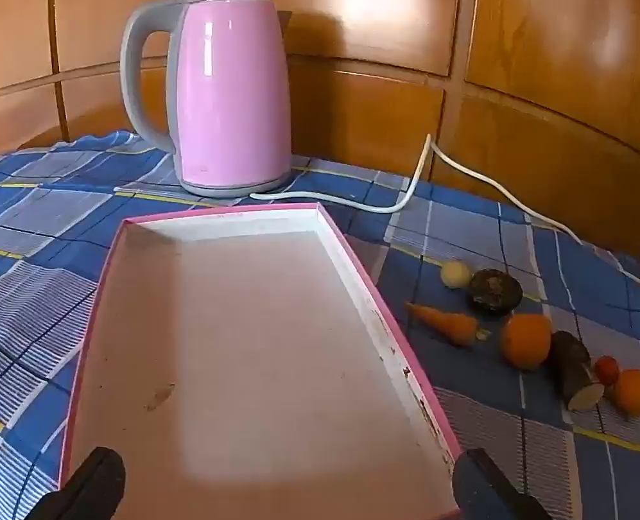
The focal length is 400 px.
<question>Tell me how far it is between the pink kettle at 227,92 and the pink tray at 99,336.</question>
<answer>About 11.2 in.</answer>
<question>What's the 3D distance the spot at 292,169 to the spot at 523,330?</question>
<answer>About 14.3 in.</answer>
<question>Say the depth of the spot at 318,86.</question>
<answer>About 21.4 in.</answer>
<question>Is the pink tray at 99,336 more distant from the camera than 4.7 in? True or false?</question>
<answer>True.</answer>
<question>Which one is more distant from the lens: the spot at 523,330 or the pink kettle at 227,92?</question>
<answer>The pink kettle at 227,92.</answer>
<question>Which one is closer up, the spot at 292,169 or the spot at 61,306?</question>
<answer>The spot at 61,306.</answer>
